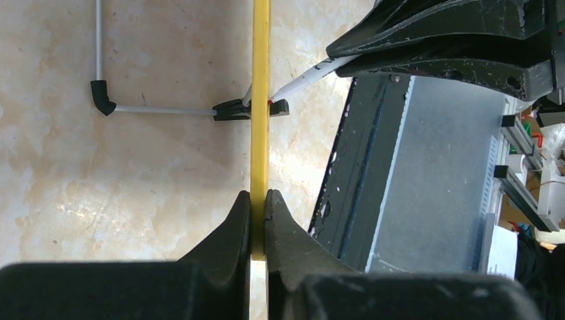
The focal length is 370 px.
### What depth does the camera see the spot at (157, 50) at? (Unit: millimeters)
289 millimeters.

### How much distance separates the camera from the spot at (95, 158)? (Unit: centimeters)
25.8 centimeters.

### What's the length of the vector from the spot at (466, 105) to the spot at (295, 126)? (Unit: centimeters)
48.2 centimeters.

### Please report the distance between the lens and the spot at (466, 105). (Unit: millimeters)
731 millimeters.

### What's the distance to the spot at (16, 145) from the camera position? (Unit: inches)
8.8 inches.

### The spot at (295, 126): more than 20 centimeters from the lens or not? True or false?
True.

